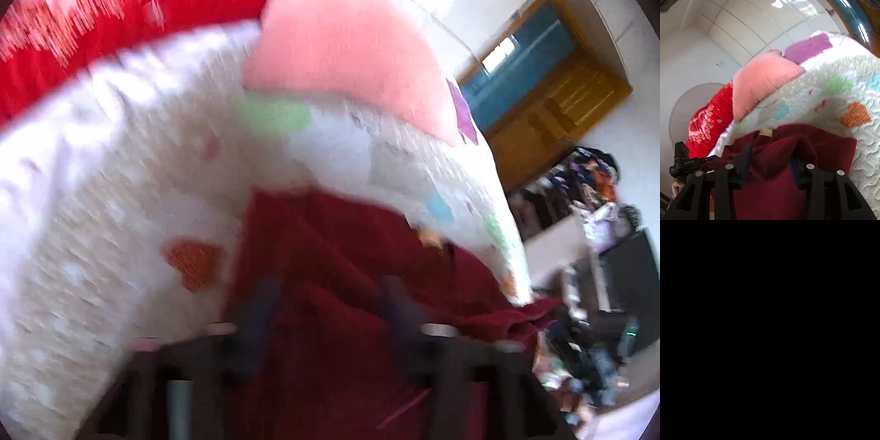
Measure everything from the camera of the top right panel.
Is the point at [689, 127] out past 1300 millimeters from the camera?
Nope.
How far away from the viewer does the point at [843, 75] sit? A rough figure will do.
227 millimeters.
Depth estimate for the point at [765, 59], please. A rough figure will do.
479 millimeters.
